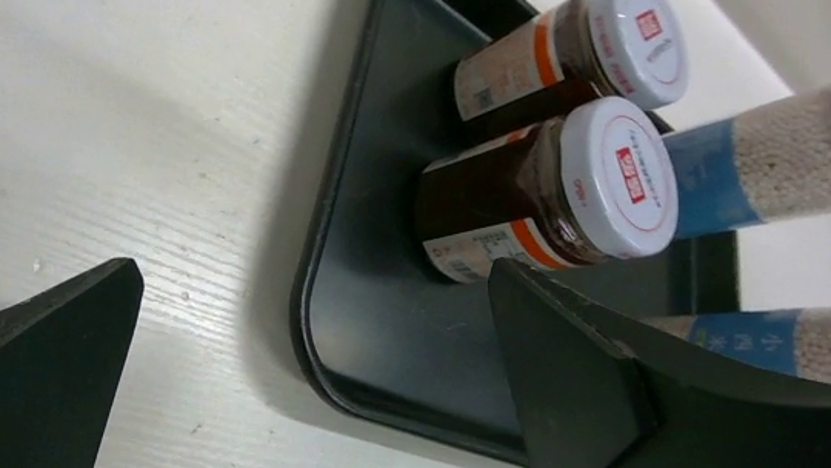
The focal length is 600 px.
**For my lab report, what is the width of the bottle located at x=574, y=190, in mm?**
57 mm.

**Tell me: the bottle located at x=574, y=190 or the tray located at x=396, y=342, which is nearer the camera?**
The bottle.

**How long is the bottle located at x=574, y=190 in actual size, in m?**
0.104 m.

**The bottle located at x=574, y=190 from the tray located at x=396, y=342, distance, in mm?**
102 mm.

